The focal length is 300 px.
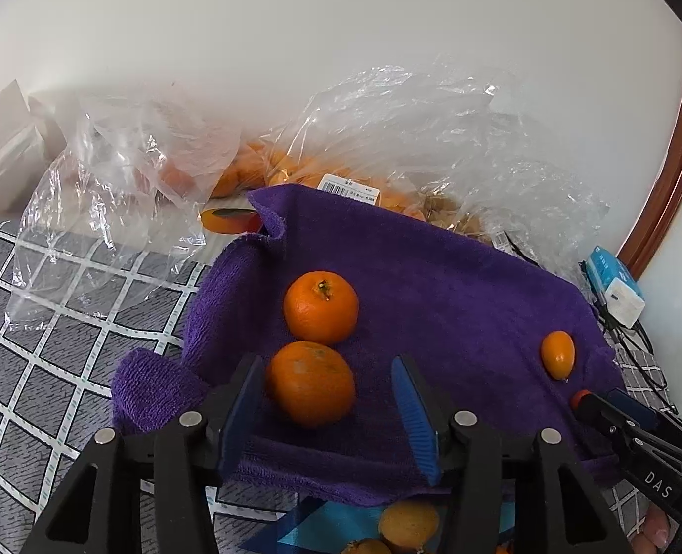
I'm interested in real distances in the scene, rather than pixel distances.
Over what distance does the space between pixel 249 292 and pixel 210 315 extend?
32 mm

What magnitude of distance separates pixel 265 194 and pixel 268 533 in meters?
0.212

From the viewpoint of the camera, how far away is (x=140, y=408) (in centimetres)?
8.5

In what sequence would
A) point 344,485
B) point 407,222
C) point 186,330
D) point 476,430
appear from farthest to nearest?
1. point 407,222
2. point 186,330
3. point 344,485
4. point 476,430

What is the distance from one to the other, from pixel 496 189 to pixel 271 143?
0.858 feet

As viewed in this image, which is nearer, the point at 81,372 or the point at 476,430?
the point at 476,430

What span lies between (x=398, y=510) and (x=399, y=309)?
5.40 inches

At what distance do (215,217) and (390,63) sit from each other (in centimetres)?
26.4

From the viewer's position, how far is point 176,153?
0.665 feet

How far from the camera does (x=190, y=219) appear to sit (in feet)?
0.546

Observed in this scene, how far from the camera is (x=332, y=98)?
0.276m

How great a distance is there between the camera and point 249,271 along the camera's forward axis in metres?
0.159

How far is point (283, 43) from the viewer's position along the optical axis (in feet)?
0.885

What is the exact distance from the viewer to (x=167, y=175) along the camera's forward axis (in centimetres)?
19.1

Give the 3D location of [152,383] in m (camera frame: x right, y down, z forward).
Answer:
(-0.067, 0.038, 0.090)

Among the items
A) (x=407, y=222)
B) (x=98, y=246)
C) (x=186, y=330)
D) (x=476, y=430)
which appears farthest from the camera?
(x=407, y=222)

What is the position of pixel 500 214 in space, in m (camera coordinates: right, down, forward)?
(0.178, -0.070, 0.302)

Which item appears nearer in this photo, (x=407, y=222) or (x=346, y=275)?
(x=346, y=275)

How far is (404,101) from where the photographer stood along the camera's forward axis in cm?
27.6

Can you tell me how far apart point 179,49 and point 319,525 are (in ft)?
1.512

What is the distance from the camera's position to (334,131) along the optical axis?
11.43 inches

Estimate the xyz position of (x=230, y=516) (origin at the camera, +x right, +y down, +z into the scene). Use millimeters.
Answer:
(-45, 101, 93)

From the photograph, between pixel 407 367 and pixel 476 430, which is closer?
pixel 476 430
